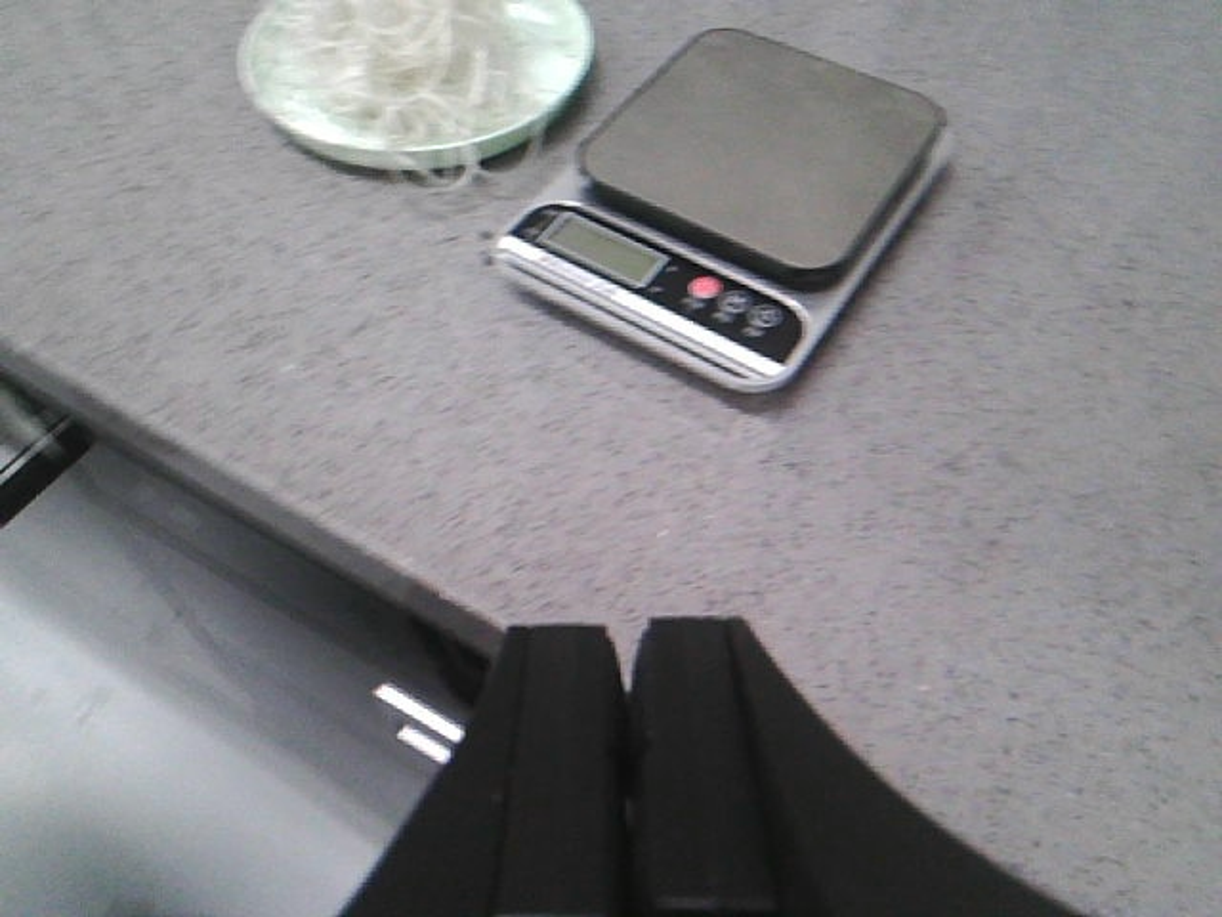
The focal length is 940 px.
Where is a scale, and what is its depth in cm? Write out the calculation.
Pixel: (715, 224)
Endpoints: (614, 113), (857, 286)
Size in the image = sqrt((857 - 614)**2 + (286 - 113)**2) = 298 px
Physical size ~ 14.2 cm
Distance from the camera = focal length * physical size / size in the image = 940 * 14.2 / 298 = 44.8 cm
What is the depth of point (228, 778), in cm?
96.1
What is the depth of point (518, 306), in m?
0.425
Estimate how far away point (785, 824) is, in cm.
7.3
